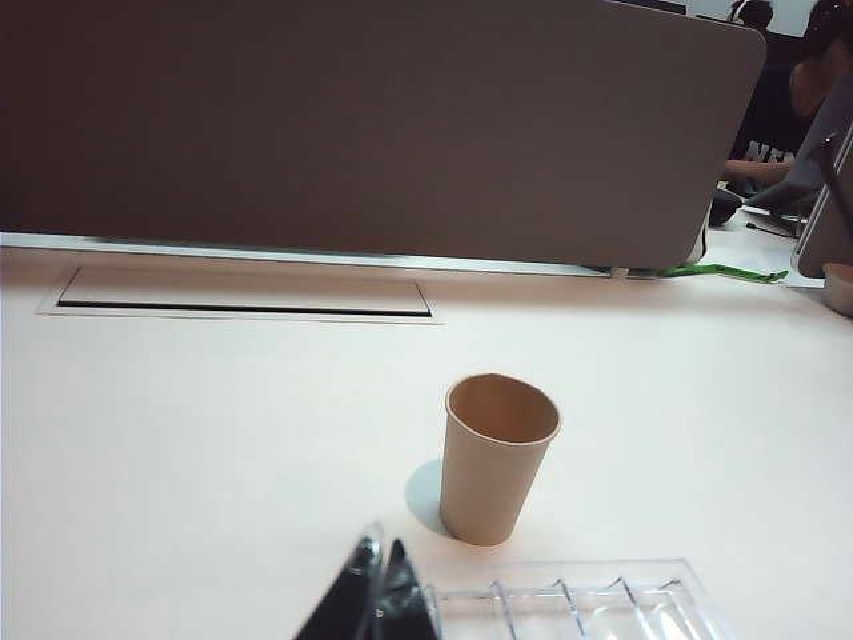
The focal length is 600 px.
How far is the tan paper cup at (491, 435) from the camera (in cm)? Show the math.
True span ~ 10.9 cm
Opposite edges: (448, 530), (517, 380)
Span in pixels = sqrt((517 - 448)**2 + (530 - 380)**2) = 165 px
Depth = focal length * true span / span in pixels = 600 * 10.9 / 165 = 39.6 cm
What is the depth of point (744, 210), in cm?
139.3
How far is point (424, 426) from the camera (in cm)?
49.8
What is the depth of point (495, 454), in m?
0.35
